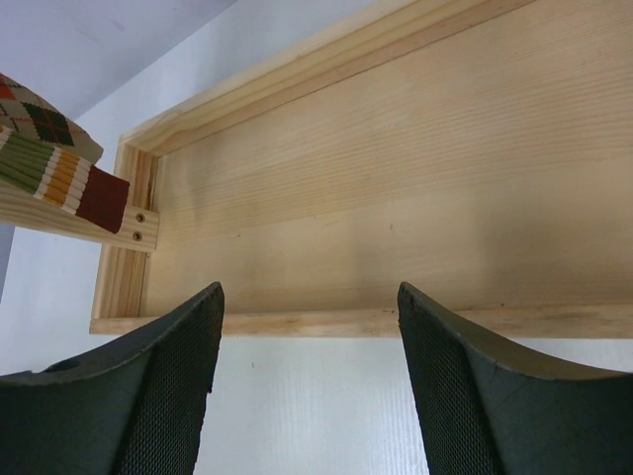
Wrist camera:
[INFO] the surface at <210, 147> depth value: 43.4 cm
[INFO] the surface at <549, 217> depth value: 22.8 cm
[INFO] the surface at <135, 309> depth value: 44.2 cm
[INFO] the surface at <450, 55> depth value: 28.9 cm
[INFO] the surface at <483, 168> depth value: 25.7 cm
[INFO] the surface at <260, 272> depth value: 35.1 cm
